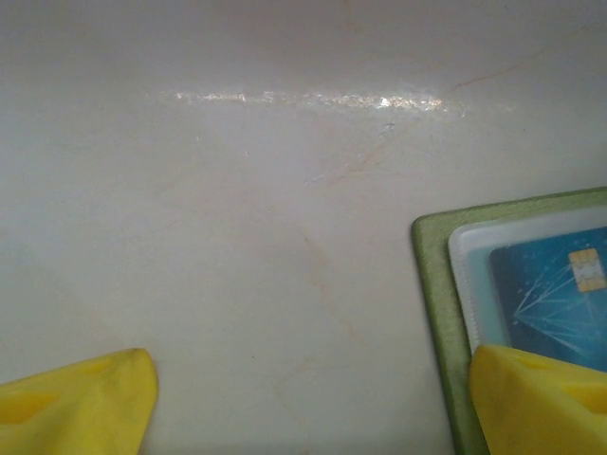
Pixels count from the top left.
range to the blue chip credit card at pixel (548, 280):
10.2 cm
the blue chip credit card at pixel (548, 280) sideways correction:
Right 6.6 cm
